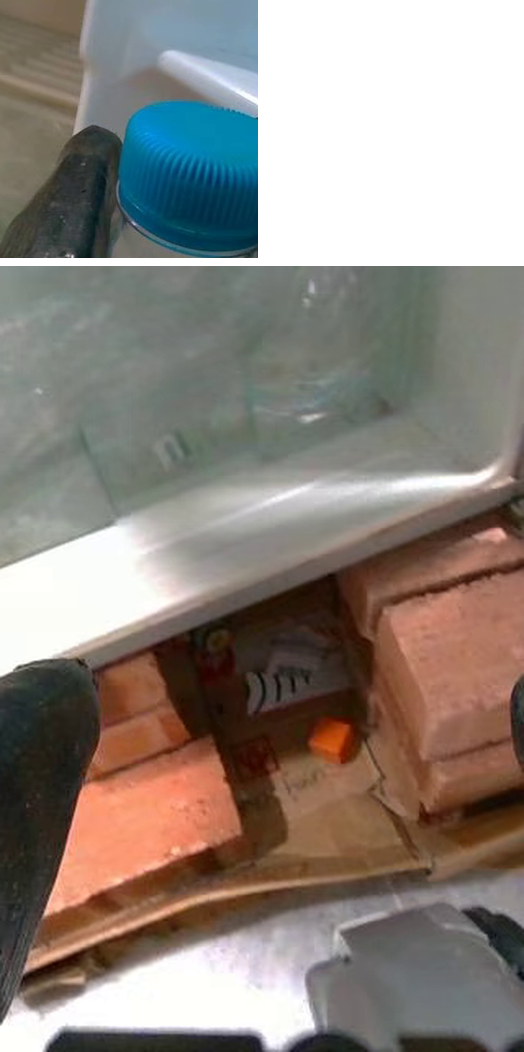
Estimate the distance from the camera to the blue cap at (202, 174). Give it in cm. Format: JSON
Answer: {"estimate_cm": 5.9}
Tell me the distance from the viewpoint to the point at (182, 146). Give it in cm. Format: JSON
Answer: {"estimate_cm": 6.3}
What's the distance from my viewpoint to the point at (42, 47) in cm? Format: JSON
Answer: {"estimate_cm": 46.3}
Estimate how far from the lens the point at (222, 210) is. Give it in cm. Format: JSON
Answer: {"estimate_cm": 6.0}
